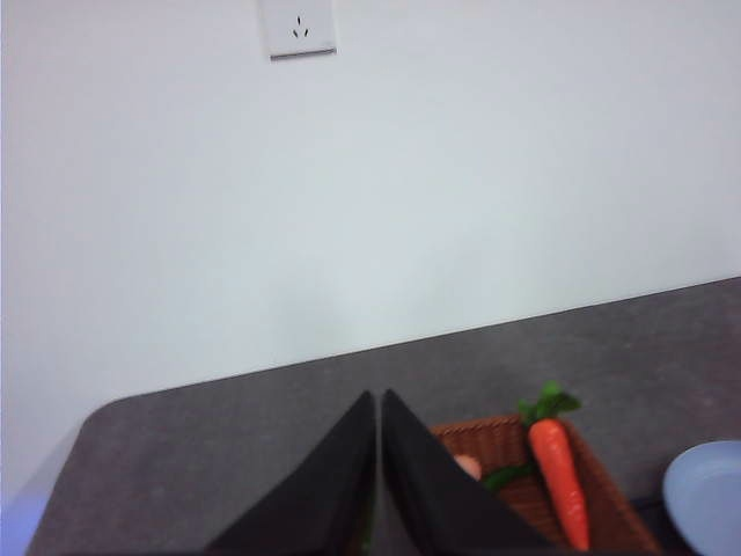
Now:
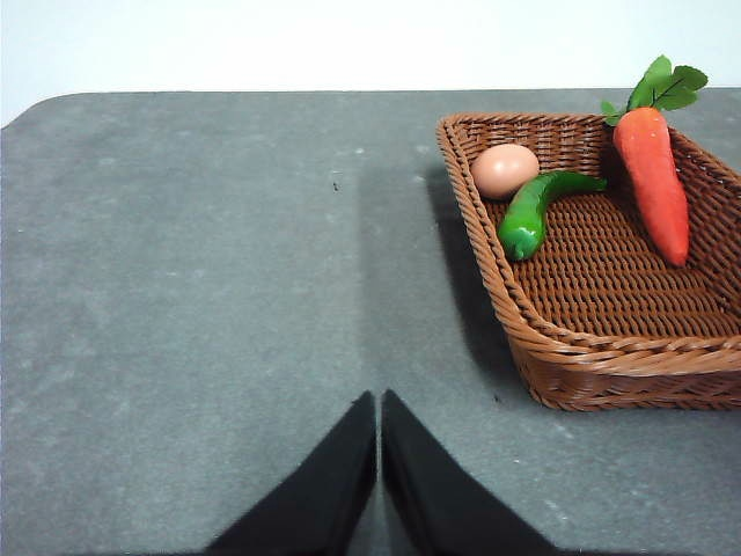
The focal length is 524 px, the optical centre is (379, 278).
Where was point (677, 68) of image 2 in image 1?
[561, 392]
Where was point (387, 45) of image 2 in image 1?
[356, 323]
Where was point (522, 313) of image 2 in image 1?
out of view
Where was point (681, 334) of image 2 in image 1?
out of view
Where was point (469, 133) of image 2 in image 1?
hidden
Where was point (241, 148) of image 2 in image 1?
[257, 455]
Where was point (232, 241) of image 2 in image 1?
out of view
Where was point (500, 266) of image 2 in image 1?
out of view
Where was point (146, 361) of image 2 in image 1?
out of view
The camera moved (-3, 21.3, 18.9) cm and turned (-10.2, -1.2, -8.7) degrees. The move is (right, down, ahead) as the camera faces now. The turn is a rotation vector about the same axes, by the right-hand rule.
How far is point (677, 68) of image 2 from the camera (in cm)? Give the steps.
Match in image 1: (561, 392)
Lens distortion: small
With the camera's turn undone = (561, 392) rotated by (10.2, 1.2, 8.7) degrees = (556, 324)
Parallax in y = 324 - 68 = 256 px
Pixels from centre = 324 - 278 = 46 px
Depth = (focal length * move down - pixels from centre * move ahead) / parallax = (524 * 21.3 - 46 * 18.9) / 256 = (11161.2 - 869.4) / 256 = 10291.8 / 256 = 40.2 cm
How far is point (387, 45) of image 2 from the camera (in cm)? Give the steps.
Match in image 1: (356, 323)
Lens distortion: small
With the camera's turn undone = (356, 323) rotated by (10.2, 1.2, 8.7) degrees = (368, 227)
Parallax in y = 227 - 45 = 182 px
Pixels from centre = 227 - 278 = -51 px
Depth = (focal length * move down - pixels from centre * move ahead) / parallax = (524 * 21.3 - (-51) * 18.9) / 182 = (11161.2 - (-963.9)) / 182 = 12125.1 / 182 = 66.6 cm
